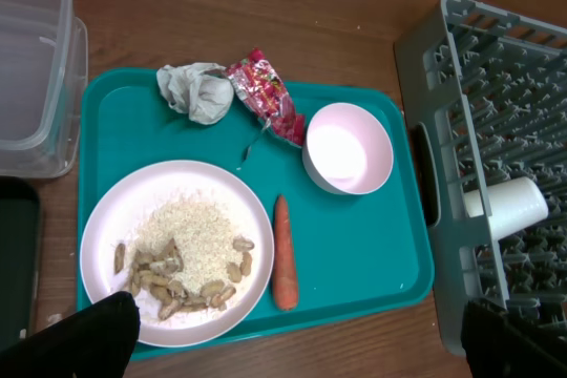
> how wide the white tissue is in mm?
77 millimeters
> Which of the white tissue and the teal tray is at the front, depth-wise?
the white tissue
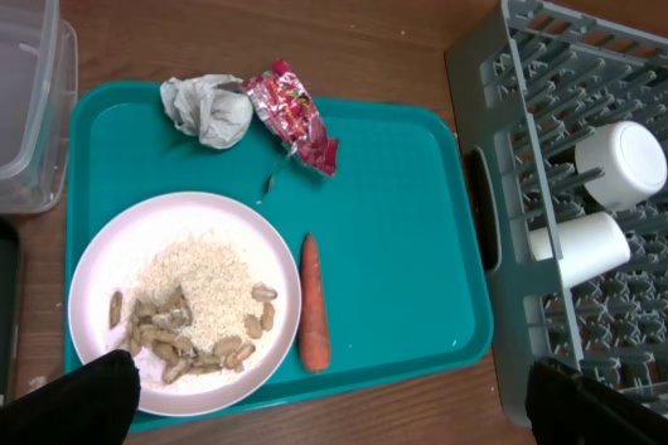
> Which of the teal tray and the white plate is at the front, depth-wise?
the white plate
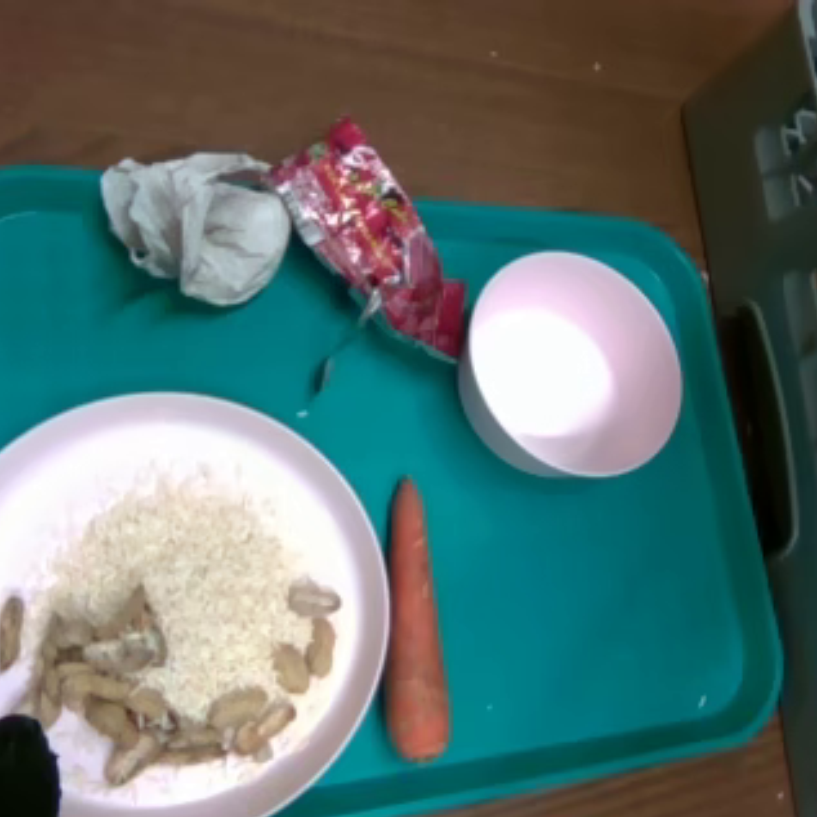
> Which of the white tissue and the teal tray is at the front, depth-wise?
the white tissue
